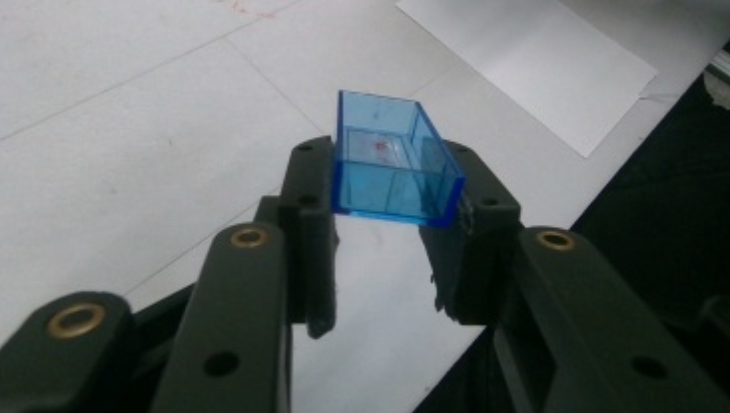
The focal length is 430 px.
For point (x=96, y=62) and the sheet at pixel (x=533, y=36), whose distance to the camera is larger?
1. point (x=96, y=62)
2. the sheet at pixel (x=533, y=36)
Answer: 2
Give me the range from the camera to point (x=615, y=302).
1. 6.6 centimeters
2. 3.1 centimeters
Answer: 1
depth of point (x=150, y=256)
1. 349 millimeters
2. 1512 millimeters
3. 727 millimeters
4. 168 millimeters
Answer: 4
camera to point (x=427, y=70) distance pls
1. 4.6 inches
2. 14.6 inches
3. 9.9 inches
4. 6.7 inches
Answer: 3
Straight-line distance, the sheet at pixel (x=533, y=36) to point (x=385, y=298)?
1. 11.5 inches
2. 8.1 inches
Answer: 2
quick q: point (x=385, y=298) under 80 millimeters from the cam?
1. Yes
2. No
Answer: 2
